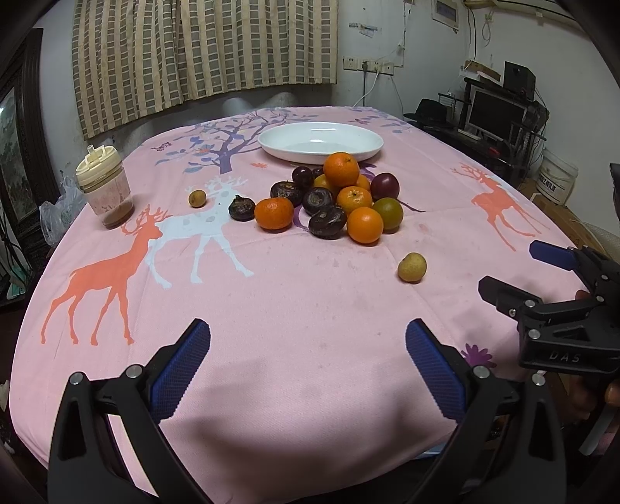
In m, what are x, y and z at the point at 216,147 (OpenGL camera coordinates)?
(-0.213, 0.255, -0.497)

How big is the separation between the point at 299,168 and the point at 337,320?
199mm

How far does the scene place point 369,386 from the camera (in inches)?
5.52

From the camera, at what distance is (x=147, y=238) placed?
26.2 cm

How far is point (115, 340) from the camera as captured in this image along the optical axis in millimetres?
156

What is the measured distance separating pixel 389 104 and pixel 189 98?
1.17 m

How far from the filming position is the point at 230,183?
14.08 inches

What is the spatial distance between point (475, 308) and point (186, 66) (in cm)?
126.7

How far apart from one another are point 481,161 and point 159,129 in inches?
65.69

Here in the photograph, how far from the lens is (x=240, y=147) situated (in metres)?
0.48

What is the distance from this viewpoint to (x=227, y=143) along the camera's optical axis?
1.688 ft

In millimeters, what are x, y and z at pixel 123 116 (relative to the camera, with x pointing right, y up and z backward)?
(-948, 714, -797)

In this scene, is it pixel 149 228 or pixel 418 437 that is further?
pixel 149 228

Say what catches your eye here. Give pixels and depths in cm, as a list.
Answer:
- pink deer tablecloth (295, 310): 18.9 cm
- lidded cup (105, 190): 24.7 cm
- empty white oval plate (321, 142): 49.0 cm
- small yellow-green fruit (412, 267): 19.8 cm

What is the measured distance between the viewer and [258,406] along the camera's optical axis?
0.431 ft

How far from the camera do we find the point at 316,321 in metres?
0.18

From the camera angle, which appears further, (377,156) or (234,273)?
(377,156)
